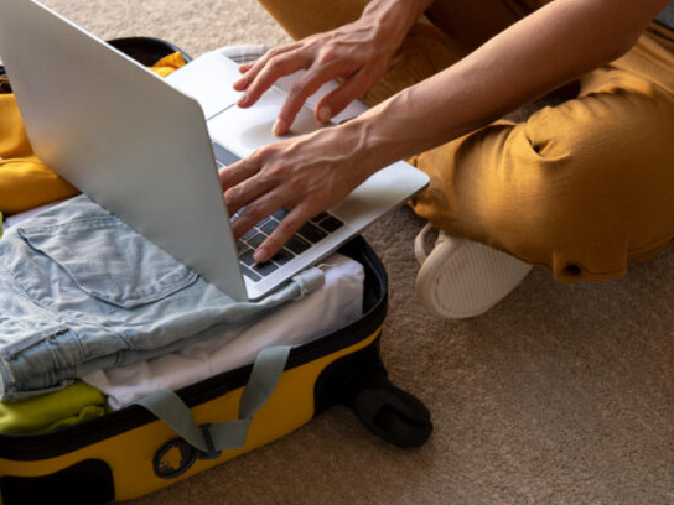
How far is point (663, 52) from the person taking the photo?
117 centimetres

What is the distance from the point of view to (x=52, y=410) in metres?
0.92

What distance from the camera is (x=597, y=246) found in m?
1.10

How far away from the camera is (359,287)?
1.06 meters

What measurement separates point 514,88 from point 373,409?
410 mm

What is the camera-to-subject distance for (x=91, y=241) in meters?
1.05

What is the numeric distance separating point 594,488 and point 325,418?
337mm

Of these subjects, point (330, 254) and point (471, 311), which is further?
point (471, 311)

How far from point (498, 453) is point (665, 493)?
203mm

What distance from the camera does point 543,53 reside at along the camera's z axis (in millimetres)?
1013

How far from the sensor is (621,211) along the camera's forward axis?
108 cm

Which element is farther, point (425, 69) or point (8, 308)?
point (425, 69)

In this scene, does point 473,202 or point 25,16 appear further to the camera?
point 473,202

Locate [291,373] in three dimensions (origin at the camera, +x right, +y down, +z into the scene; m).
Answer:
(-0.05, 0.14, 1.02)

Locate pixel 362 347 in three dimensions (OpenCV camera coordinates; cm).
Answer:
(3, 11, 107)

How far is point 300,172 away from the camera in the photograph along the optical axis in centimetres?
101

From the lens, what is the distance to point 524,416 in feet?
3.80

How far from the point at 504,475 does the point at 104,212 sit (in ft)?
1.90

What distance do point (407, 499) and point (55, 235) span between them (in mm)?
513

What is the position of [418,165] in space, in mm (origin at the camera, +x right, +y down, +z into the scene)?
(109, -117, 1209)

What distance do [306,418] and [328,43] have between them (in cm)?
48
